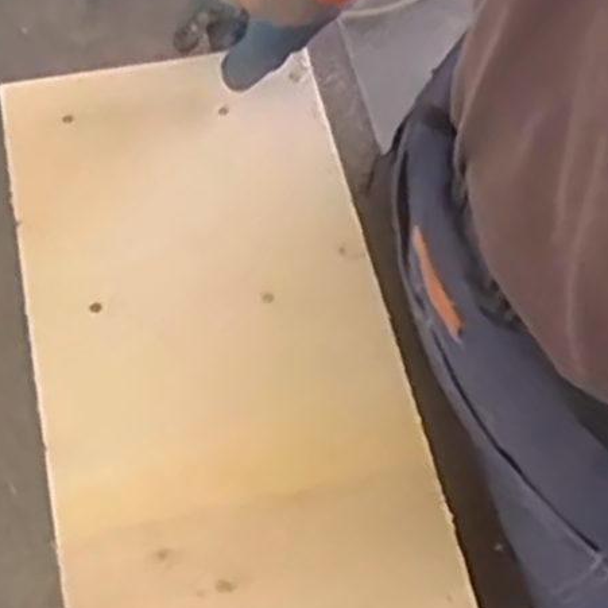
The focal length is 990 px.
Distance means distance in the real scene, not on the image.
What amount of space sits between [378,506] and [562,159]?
28.9 cm

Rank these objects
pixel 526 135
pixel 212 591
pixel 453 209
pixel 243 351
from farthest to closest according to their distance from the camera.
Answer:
pixel 243 351 → pixel 212 591 → pixel 453 209 → pixel 526 135

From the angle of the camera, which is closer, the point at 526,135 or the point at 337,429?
the point at 526,135

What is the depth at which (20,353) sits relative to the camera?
25.23 inches

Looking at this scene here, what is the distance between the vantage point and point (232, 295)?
64.9 centimetres

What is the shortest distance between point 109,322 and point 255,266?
4.08 inches

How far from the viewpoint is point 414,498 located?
59.5 cm

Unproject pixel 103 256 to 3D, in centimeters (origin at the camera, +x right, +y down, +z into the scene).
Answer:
(-13.4, -3.2, 65.1)

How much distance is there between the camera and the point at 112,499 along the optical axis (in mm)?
583

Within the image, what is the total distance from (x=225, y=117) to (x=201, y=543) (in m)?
0.303

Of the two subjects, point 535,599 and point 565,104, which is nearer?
point 565,104

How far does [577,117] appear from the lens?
34.9 cm

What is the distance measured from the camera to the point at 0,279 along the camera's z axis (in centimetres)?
66.0

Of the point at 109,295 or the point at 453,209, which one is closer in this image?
the point at 453,209

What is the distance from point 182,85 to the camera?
720mm

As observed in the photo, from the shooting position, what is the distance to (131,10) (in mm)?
780

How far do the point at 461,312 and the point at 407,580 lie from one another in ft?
0.588

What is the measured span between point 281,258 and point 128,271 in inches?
4.02

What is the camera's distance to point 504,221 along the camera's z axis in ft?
1.384

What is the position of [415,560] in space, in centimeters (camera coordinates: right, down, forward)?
(6.4, 14.8, 58.2)

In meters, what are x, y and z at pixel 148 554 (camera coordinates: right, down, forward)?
(-0.089, 0.144, 0.572)

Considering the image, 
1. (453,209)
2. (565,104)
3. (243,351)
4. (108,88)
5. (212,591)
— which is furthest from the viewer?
(108,88)

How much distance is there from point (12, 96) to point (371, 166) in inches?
10.53
